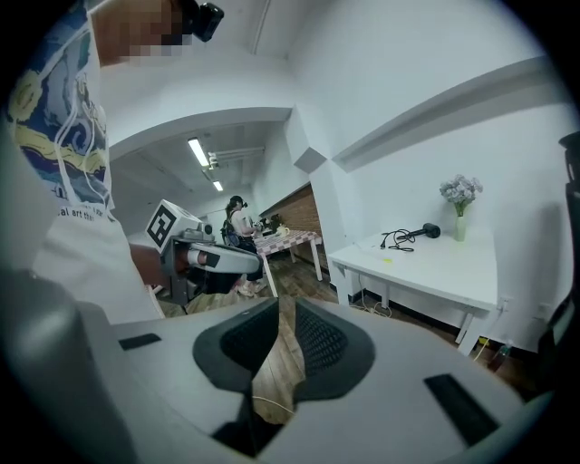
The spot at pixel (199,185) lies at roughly 16.4 feet from the camera.
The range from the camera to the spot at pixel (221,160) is 10.6 feet.
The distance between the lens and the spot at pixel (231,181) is 17.8 feet.
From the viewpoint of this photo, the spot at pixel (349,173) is 4.1 feet away.
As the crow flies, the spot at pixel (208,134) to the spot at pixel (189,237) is 10.9 feet.
